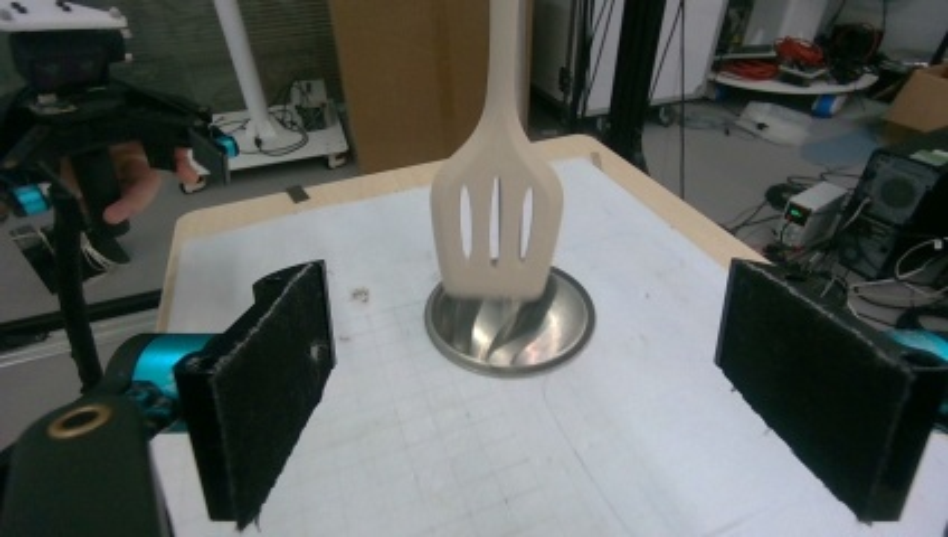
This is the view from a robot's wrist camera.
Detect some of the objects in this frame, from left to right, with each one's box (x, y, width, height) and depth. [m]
white metal stand: [215, 0, 134, 170], 2.126 m
brown cardboard panel: [331, 0, 159, 172], 1.844 m
white power supply box: [776, 181, 71, 67], 1.494 m
black computer speaker: [856, 150, 85, 76], 1.332 m

